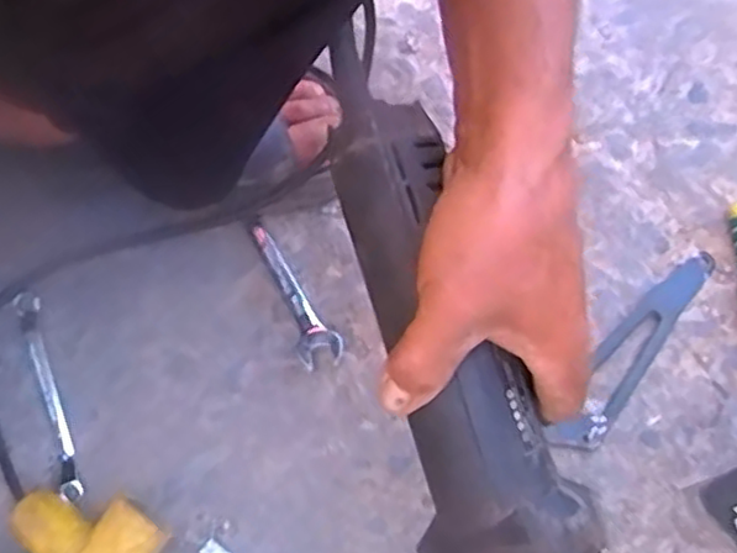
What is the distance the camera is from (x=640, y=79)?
59.6 cm

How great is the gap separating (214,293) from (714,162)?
1.190ft

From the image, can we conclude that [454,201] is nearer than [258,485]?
Yes

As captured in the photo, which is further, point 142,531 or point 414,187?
point 142,531

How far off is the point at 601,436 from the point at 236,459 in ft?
0.751

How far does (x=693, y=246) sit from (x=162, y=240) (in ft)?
1.184

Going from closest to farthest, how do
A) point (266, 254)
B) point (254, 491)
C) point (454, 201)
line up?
1. point (454, 201)
2. point (254, 491)
3. point (266, 254)

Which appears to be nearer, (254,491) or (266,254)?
(254,491)

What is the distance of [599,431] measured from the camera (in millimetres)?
507

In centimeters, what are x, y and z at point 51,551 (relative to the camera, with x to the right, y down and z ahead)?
(-17.7, 15.4, 43.8)

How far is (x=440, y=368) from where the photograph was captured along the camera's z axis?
0.330 meters

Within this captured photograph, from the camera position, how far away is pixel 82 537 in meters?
0.437

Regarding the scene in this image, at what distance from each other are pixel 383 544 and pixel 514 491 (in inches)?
6.61

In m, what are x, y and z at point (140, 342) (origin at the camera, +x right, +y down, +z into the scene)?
(-0.146, 0.042, 0.505)

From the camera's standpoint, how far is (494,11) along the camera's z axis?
319 millimetres

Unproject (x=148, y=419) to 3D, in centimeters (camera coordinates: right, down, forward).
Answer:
(-13.8, 8.9, 49.3)

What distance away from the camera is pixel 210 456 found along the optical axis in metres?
0.487

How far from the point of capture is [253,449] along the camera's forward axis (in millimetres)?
487

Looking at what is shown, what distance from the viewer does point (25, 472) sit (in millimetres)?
472

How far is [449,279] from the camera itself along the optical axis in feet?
1.014

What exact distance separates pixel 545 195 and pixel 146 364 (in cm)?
29.2

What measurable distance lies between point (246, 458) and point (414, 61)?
0.314 metres

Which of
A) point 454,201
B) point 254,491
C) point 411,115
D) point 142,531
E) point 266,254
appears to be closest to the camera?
point 454,201
